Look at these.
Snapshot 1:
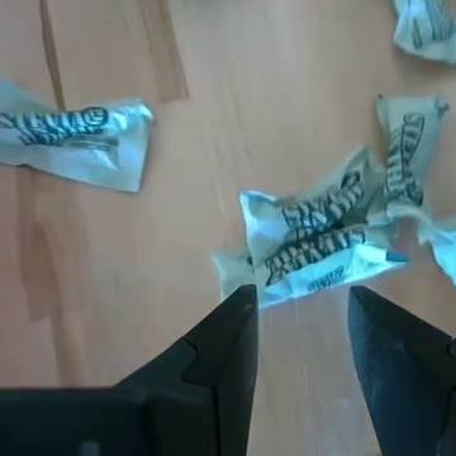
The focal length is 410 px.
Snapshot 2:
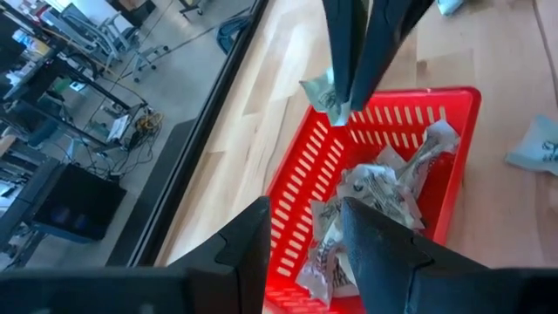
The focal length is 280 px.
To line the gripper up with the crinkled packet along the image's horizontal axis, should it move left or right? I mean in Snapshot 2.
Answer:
right
